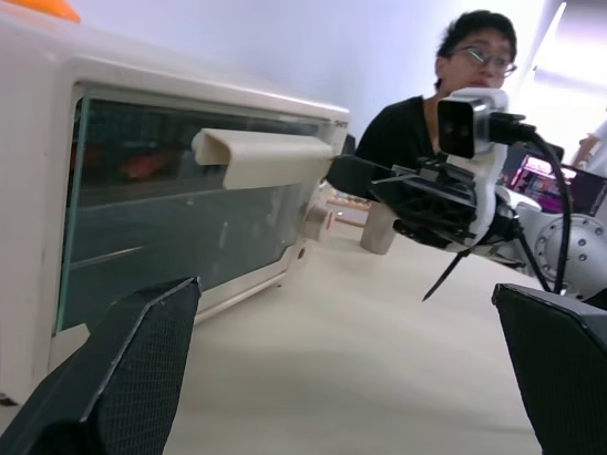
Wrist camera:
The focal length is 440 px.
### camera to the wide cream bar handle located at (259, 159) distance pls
26 centimeters

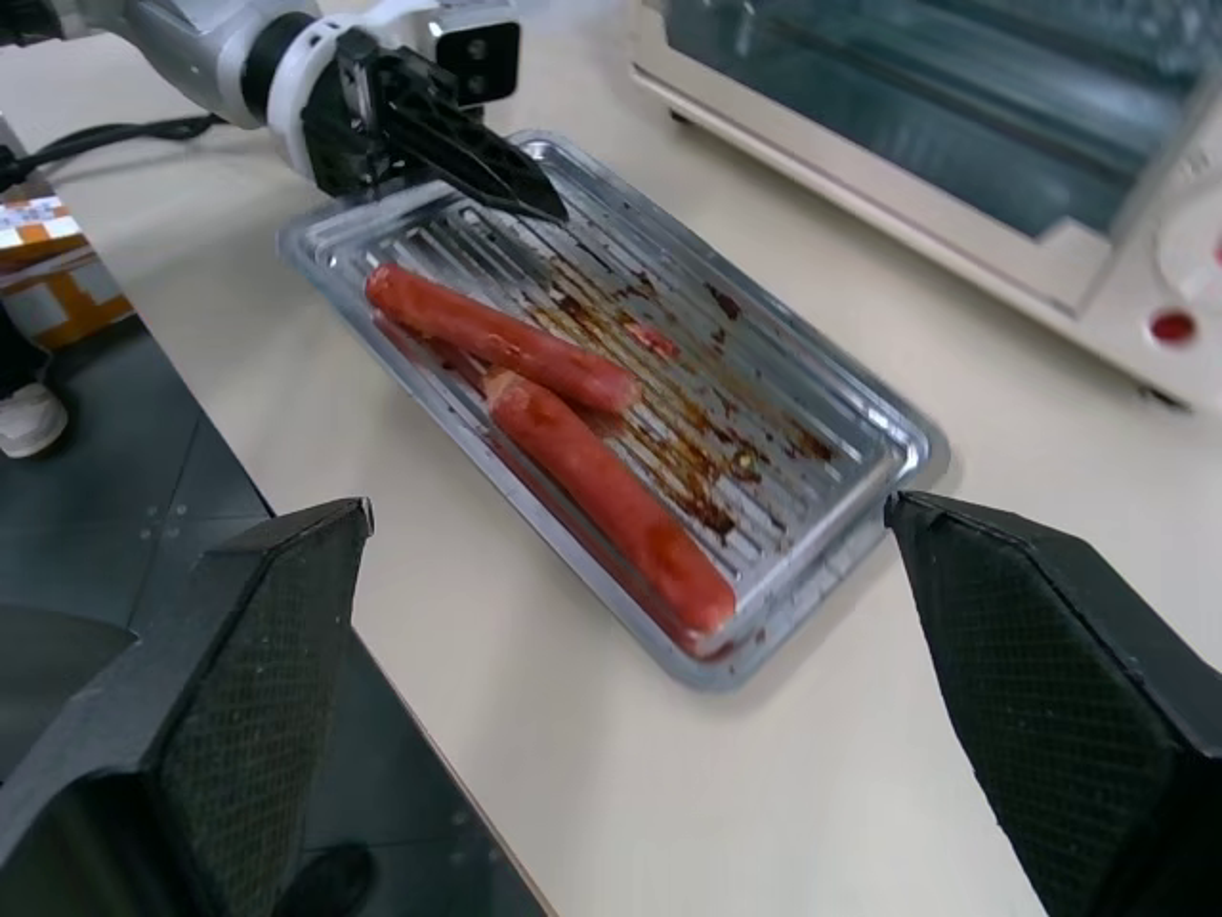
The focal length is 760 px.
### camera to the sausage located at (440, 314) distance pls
29 centimeters

